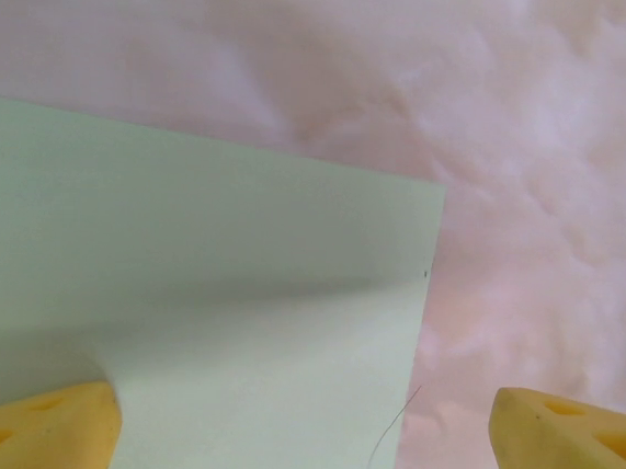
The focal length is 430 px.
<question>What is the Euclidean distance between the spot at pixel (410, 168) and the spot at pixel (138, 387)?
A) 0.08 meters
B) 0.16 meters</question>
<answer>A</answer>
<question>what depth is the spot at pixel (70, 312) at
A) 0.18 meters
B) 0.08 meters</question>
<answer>B</answer>
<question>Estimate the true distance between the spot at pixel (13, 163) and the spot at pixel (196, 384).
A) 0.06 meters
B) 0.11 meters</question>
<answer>A</answer>
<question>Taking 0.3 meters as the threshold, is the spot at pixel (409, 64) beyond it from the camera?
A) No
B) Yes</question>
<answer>A</answer>
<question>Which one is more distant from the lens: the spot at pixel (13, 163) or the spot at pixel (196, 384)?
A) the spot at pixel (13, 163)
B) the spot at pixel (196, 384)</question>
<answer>B</answer>
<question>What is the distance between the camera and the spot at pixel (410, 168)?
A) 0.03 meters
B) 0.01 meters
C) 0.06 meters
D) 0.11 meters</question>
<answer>D</answer>
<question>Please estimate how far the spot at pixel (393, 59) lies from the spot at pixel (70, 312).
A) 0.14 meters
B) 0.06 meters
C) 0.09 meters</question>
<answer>C</answer>
